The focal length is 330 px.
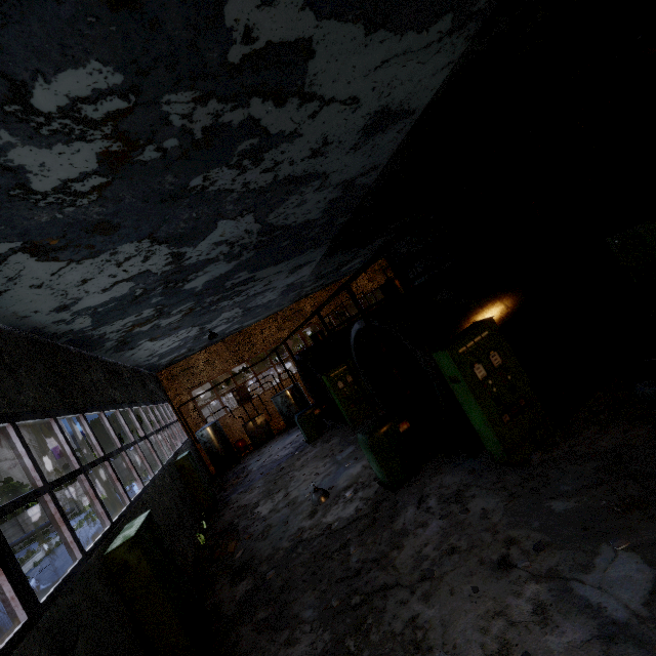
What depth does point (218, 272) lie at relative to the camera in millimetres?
9492

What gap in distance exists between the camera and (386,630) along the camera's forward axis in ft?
14.1

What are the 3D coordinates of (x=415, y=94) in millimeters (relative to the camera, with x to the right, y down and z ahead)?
(1683, -4479, 6301)

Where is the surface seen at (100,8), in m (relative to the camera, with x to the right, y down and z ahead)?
(-1.82, -2.56, 2.63)

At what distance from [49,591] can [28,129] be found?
5213 mm

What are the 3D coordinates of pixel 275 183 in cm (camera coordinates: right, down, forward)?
(-106, -290, 660)

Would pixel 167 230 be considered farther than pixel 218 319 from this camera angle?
No

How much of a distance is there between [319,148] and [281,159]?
33.0 inches

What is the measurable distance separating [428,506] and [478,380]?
255 cm

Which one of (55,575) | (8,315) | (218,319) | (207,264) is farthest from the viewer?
(55,575)

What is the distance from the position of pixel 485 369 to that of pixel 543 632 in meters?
3.68

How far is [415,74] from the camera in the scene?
224 inches

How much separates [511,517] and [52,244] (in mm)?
7928

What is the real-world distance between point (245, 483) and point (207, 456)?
5.68 metres

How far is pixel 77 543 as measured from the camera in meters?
4.86

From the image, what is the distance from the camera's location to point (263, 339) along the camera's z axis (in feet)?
71.8

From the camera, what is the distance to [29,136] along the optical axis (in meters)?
3.25

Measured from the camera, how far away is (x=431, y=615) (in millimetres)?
4160

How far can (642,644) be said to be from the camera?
2.88 meters

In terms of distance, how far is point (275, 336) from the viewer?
2214 cm

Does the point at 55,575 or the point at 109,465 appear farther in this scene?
the point at 55,575

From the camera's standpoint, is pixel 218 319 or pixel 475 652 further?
pixel 218 319

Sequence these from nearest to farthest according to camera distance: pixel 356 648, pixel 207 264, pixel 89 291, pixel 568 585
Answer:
pixel 568 585, pixel 356 648, pixel 89 291, pixel 207 264
